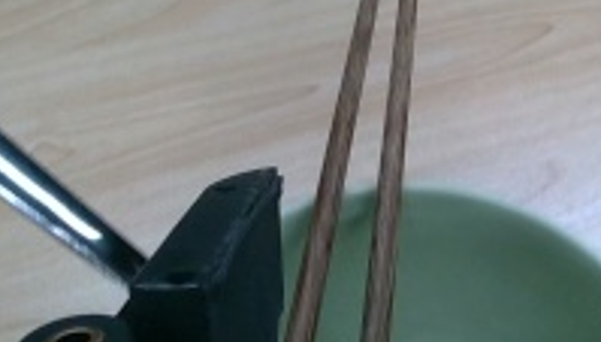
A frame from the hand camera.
Tell me the distance from the viewpoint to point (218,246). Report lengths in millimeters. Answer in a sentence.
The distance from the camera to point (218,246) is 80 millimetres.
Point (218,246) is how far from point (560,4), in millimeters? Answer in a sentence.
A string stretched from point (560,4) to point (218,246) would measure 229 millimetres.
How far is point (557,16) from me, looking through this camera, in millimeters? Answer in a sentence.
Measured from the camera, point (557,16) is 258 millimetres away.
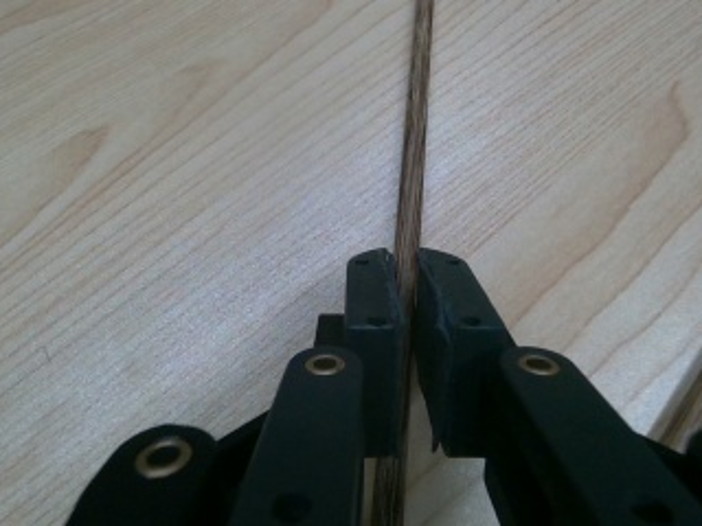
Tell me the distance from the viewpoint to point (551,303). Report lengths in millimeters. Answer in a sentence.
The distance from the camera to point (551,303) is 113 millimetres.
Point (674,303) is how far from point (189,27), in millimeters? Answer in a sentence.
A string stretched from point (189,27) to point (674,303) would measure 155 millimetres.
How far is point (189,27) from me, looking through this camera, in millimeters? Answer in a sentence.
Measured from the camera, point (189,27) is 146 millimetres away.
